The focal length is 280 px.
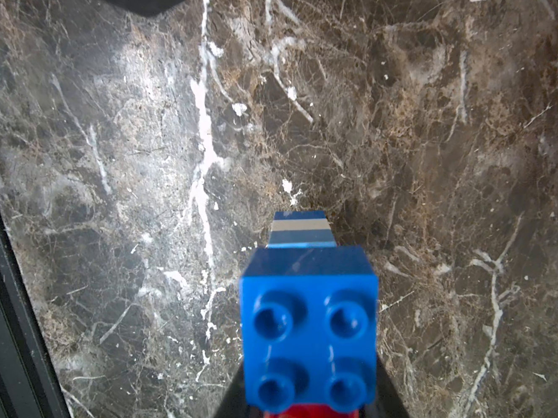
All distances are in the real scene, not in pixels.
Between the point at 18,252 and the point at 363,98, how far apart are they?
29.0 cm

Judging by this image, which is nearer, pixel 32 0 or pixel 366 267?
pixel 366 267

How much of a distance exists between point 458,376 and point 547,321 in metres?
0.093

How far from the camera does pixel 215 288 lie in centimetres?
24.3

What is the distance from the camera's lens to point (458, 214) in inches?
8.54

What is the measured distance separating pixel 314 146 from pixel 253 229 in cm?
7.8

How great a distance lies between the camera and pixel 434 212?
0.714 ft

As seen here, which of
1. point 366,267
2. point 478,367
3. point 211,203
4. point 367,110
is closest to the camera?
point 366,267

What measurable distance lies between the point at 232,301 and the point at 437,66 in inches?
9.29

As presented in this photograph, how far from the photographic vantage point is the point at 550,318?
233 mm

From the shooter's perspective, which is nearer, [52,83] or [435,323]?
[52,83]

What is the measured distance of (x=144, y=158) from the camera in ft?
0.730

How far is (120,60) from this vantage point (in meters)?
0.208

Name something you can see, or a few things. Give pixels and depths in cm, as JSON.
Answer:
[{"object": "carrot", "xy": [308, 332], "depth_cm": 6.6}]

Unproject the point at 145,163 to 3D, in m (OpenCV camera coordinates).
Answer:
(-0.098, -0.032, 0.223)

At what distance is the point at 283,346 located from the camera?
0.067m

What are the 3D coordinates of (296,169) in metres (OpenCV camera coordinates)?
(0.014, -0.028, 0.217)

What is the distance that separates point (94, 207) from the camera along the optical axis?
0.234m
